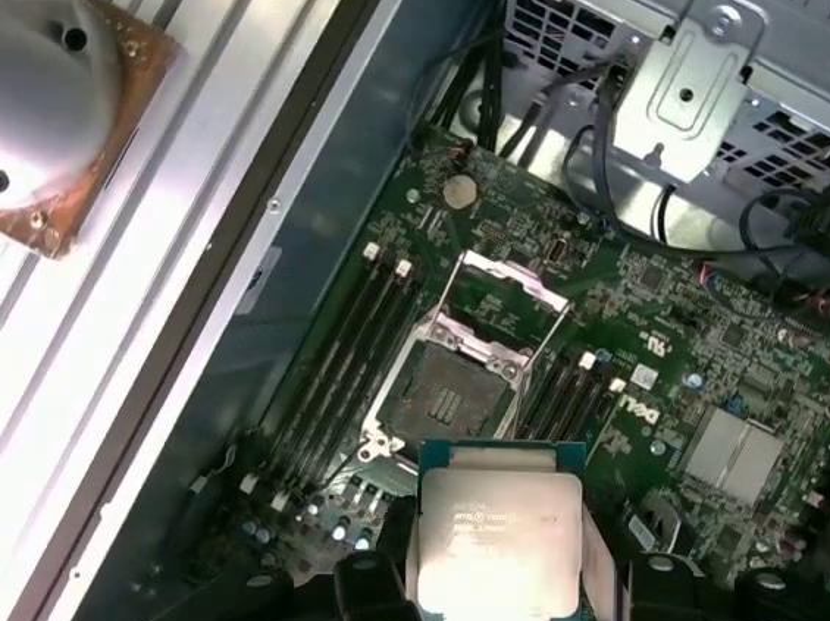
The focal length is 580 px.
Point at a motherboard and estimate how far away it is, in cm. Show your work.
Location: (488, 313)
Edges: (314, 321), (793, 561)
Apparent size = √((793 − 314)² + (561 − 321)²) = 536 px
Actual size ≈ 31.1 cm
Depth = focal length × actual size / apparent size = 580 × 31.1 / 536 = 33.7 cm
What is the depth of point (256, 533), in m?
0.334
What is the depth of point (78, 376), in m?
0.364
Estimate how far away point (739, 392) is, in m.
0.340
